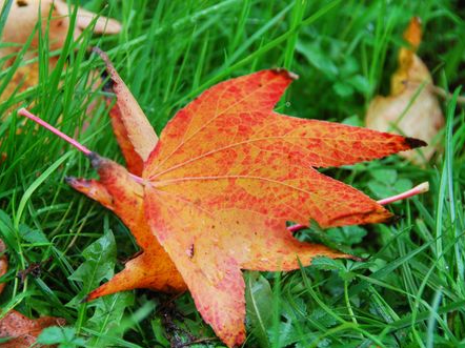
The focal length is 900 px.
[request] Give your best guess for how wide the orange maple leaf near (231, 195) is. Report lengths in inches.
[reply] 4.6
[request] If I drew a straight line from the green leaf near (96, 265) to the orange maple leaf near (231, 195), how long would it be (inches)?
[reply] 2.0
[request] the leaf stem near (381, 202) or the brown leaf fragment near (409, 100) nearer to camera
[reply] leaf stem
